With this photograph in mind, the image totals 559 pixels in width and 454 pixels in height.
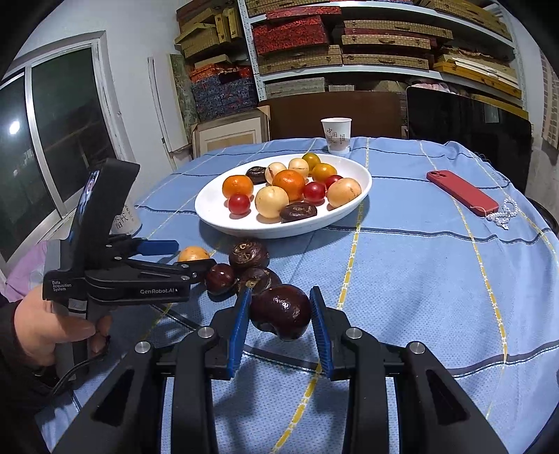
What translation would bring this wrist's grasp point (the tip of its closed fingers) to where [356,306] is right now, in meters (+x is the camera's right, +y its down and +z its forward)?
(0.061, 0.020, 0.035)

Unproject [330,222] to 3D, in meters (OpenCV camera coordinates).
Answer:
(0.052, -0.017, 0.224)

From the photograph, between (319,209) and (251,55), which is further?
(251,55)

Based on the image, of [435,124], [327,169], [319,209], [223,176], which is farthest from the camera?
[435,124]

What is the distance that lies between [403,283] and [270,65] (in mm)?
1446

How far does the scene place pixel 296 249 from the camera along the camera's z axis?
0.762ft

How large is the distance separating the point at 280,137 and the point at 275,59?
550mm

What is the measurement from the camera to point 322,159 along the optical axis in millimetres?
375

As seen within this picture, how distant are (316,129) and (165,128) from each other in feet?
3.511

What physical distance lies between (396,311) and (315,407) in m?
0.097

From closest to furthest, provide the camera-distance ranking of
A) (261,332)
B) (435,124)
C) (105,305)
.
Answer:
(105,305) < (261,332) < (435,124)

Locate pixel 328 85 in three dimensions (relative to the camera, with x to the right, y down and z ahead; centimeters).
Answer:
(29.9, -96.8, 108.7)

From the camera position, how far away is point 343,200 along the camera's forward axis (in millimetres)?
241

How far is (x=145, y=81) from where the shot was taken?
3.186ft

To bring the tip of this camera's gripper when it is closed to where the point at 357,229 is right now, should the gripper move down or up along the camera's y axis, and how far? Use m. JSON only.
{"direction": "up", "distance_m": 0.046}

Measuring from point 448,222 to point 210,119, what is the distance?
1.749 metres

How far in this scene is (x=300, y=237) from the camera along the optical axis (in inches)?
9.77

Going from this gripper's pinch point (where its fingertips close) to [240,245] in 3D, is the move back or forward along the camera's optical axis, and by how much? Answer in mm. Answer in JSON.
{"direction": "forward", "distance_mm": 88}

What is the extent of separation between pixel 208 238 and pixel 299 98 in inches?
48.70

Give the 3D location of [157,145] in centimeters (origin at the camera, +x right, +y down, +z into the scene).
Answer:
(-88.2, -66.2, 124.8)

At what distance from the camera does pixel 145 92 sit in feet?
3.312

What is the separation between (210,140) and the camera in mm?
1412

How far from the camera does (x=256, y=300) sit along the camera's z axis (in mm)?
112

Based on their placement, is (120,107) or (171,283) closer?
(171,283)

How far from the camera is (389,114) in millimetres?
988

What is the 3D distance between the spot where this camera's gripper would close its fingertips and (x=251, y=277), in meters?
0.060

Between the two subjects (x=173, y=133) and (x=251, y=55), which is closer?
(x=251, y=55)
